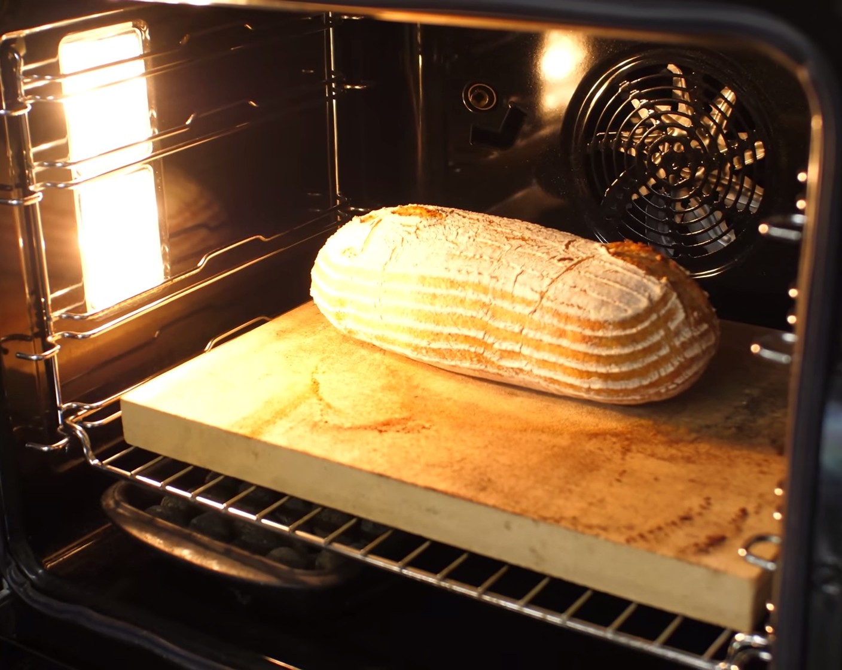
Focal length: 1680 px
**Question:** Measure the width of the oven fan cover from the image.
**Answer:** Something like 17 centimeters.

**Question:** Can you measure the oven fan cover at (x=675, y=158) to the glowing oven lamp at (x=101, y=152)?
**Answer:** That's roughly 43 centimeters.

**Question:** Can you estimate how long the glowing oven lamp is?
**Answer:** 20 centimeters, roughly.

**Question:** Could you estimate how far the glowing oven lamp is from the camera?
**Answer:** 121 centimeters, roughly.

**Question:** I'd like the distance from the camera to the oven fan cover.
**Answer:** Its depth is about 126 centimeters.

